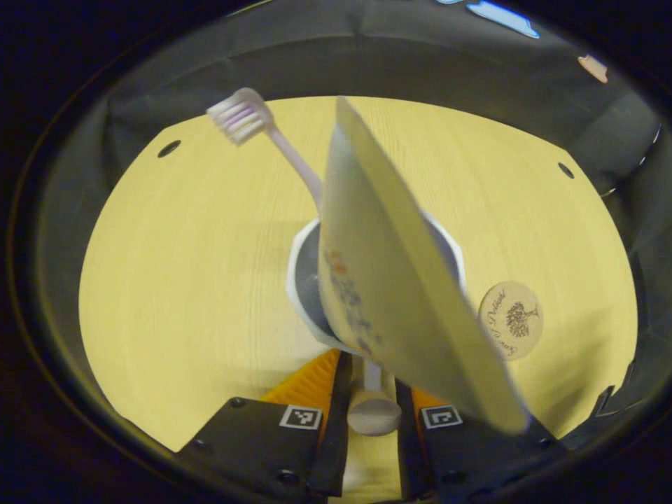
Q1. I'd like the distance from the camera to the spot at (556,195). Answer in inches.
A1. 9.4 inches.

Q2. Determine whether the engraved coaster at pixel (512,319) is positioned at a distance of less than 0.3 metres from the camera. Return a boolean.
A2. True

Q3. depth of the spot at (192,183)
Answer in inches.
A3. 10.2 inches.

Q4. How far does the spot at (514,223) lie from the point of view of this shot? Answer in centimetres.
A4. 21.6 centimetres.

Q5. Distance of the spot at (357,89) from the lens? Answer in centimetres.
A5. 34.1 centimetres.

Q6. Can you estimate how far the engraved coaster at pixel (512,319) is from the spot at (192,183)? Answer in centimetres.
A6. 44.2 centimetres.

